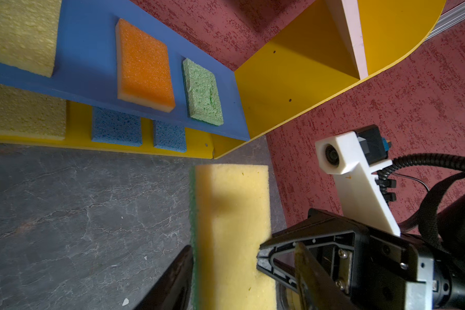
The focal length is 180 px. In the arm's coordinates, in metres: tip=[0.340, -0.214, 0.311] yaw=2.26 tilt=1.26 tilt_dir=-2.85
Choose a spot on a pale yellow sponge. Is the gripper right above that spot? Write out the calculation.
Pale yellow sponge: pixel (43, 118)
Going straight down, the gripper lands at: (225, 254)
Error right in the picture ≈ -0.130 m
Error up in the picture ≈ 0.169 m
Picture right, in the arm's axes = (cos(yaw), sin(yaw)) = (cos(2.26), sin(2.26)) = (-0.636, 0.772)
Picture up, in the arm's axes = (-sin(yaw), cos(yaw)) = (-0.772, -0.636)
Move = error right × picture right + error up × picture up = -0.130 × (-0.636, 0.772) + 0.169 × (-0.772, -0.636) = (-0.048, -0.208) m
New position = tip + move = (0.340, -0.214) + (-0.048, -0.208) = (0.292, -0.422) m
Length of the move = √((-0.048)² + (-0.208)²) = 0.213 m
Lined up (within 0.02 m)? 0.213 ≥ 0.02, so no
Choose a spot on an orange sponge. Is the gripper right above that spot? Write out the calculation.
Orange sponge: pixel (143, 67)
Going straight down, the gripper lands at: (225, 254)
Error right in the picture ≈ -0.068 m
Error up in the picture ≈ 0.222 m
Picture right, in the arm's axes = (cos(yaw), sin(yaw)) = (cos(2.26), sin(2.26)) = (-0.636, 0.772)
Picture up, in the arm's axes = (-sin(yaw), cos(yaw)) = (-0.772, -0.636)
Move = error right × picture right + error up × picture up = -0.068 × (-0.636, 0.772) + 0.222 × (-0.772, -0.636) = (-0.128, -0.194) m
New position = tip + move = (0.340, -0.214) + (-0.128, -0.194) = (0.212, -0.408) m
Length of the move = √((-0.128)² + (-0.194)²) = 0.232 m
Lined up (within 0.02 m)? 0.232 ≥ 0.02, so no
